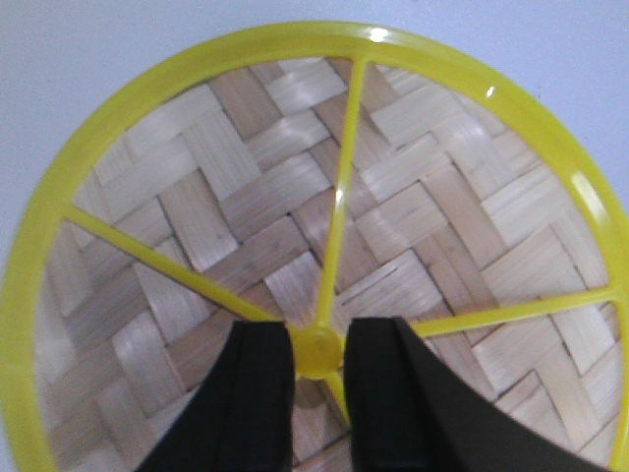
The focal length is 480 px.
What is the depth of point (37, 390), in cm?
15.7
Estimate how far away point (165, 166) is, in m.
0.177
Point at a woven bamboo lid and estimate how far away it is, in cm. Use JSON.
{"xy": [195, 230], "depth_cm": 16.9}
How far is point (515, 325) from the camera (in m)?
0.166
